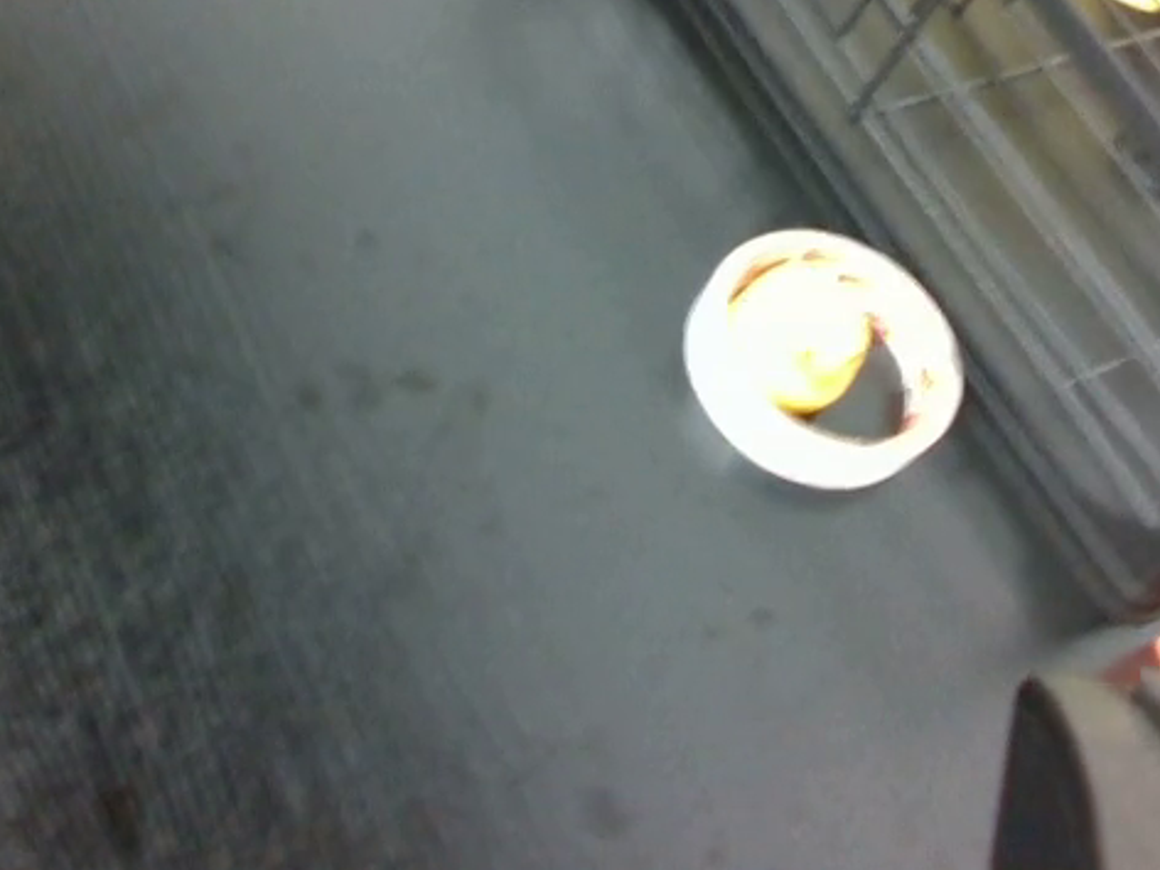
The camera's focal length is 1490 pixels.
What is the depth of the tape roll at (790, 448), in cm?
50.0
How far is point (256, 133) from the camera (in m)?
0.50
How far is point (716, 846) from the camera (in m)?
0.43
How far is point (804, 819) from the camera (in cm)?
43.8
